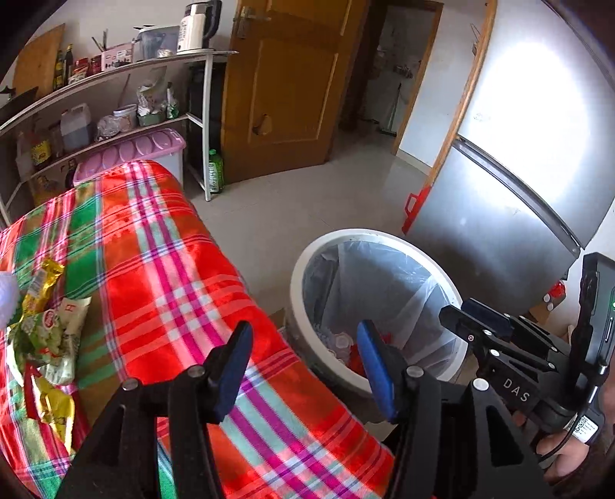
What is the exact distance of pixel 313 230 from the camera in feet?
3.573

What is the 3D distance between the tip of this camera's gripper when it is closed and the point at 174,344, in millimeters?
92

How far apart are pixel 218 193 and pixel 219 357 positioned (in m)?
1.201

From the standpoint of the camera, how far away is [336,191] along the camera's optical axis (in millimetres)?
1371

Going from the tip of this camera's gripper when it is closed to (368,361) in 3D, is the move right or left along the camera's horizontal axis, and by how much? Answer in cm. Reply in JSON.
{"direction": "right", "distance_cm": 2.8}

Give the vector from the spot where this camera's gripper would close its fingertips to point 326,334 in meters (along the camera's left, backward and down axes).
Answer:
(-0.034, -0.217, 0.072)

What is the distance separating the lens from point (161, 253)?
188mm

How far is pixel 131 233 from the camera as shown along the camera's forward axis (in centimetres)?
19.7

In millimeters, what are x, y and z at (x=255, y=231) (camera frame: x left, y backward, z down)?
(210, -1013, -143)

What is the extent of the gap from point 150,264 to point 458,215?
0.694m

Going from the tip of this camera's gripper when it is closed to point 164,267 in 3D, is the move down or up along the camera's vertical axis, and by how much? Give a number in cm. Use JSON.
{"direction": "up", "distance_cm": 3.2}

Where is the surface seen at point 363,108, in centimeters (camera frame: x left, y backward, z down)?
(-76.3, -247.5, -198.5)

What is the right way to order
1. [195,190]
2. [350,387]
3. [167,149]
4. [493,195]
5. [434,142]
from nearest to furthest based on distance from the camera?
[350,387]
[493,195]
[167,149]
[195,190]
[434,142]

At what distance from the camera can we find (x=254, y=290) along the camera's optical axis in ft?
2.683

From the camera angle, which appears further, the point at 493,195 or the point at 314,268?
the point at 493,195

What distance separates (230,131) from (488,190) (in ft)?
3.601

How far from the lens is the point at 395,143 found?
2.166 meters

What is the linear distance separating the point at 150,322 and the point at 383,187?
169.5cm

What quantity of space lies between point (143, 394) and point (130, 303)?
0.121 meters

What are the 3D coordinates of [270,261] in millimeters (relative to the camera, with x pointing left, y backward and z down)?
(131, -918, -11)

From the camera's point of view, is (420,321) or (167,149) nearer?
(420,321)

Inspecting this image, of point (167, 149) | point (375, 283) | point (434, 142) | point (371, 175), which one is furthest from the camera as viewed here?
point (434, 142)

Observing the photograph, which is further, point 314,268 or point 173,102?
point 173,102

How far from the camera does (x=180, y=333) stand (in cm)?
14.6

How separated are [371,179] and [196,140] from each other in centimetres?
121.6

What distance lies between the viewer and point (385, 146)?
2415mm

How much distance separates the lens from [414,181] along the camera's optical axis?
184.6 cm
